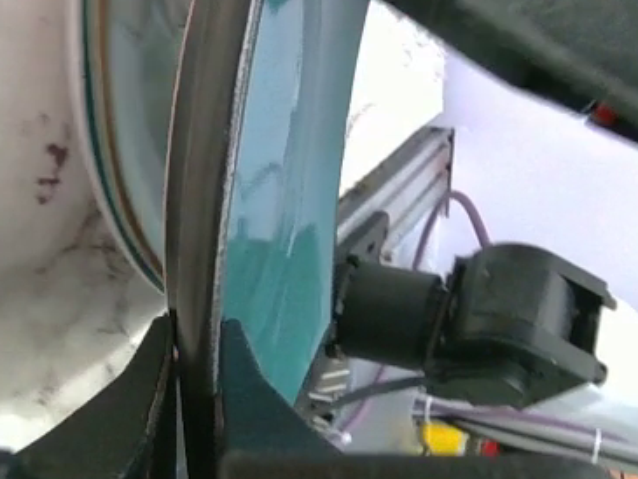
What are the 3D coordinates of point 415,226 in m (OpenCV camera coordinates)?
(0.085, -0.012, 0.638)

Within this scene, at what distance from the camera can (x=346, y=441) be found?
523 millimetres

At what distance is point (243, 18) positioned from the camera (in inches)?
3.85

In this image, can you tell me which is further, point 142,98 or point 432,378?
point 432,378

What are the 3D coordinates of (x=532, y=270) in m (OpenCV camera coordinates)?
(0.116, 0.017, 0.394)

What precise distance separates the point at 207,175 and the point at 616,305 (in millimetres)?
350

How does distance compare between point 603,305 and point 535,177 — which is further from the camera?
point 535,177

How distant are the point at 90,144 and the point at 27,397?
3.23 inches

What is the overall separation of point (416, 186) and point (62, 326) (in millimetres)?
446

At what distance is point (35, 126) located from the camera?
0.187m

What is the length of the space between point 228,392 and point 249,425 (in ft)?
0.046

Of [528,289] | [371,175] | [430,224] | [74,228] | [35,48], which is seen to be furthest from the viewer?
[430,224]

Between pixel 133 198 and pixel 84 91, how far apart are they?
0.036m

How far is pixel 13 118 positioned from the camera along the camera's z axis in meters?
0.179

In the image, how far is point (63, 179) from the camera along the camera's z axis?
0.202 meters

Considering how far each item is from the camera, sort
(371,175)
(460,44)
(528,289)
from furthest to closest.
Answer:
(371,175) → (528,289) → (460,44)

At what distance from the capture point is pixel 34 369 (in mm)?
202

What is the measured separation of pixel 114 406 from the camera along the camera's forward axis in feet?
0.304

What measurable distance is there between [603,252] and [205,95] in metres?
0.658

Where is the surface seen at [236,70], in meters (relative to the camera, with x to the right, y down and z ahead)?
(-0.012, -0.024, 0.099)

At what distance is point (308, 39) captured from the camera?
18.9 centimetres

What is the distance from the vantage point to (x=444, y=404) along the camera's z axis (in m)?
0.762

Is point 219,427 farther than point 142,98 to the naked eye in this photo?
No
